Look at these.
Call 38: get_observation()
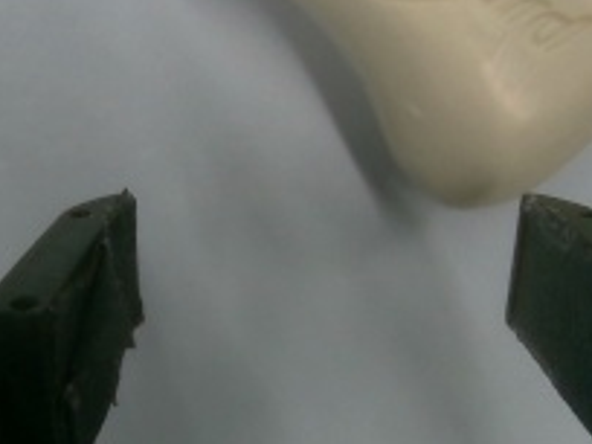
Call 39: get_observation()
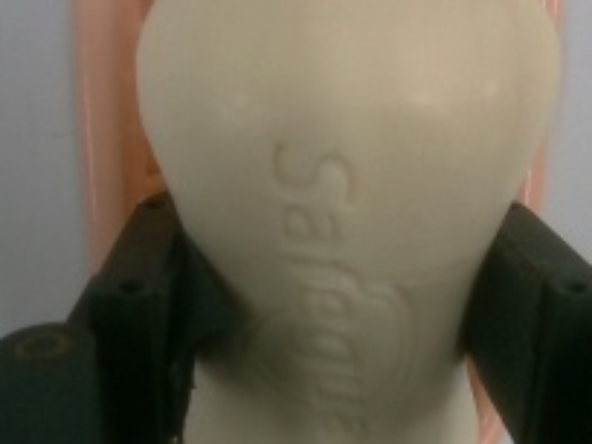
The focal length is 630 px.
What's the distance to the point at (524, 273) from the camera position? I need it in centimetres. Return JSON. {"answer_cm": 7.9}
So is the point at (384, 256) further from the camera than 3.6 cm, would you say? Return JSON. {"answer": true}
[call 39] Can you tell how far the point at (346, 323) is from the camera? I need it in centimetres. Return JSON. {"answer_cm": 8.2}
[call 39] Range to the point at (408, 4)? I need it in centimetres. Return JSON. {"answer_cm": 7.1}
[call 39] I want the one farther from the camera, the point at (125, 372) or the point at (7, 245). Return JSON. {"answer": "point at (7, 245)"}
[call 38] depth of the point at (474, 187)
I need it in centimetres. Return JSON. {"answer_cm": 11.6}
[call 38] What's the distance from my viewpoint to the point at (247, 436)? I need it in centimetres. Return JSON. {"answer_cm": 15.3}
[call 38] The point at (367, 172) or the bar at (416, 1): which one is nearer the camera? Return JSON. {"answer": "bar at (416, 1)"}
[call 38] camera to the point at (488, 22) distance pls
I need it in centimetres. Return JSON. {"answer_cm": 10.4}
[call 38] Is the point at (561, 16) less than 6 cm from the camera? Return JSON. {"answer": false}
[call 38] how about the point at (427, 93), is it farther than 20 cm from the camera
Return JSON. {"answer": false}
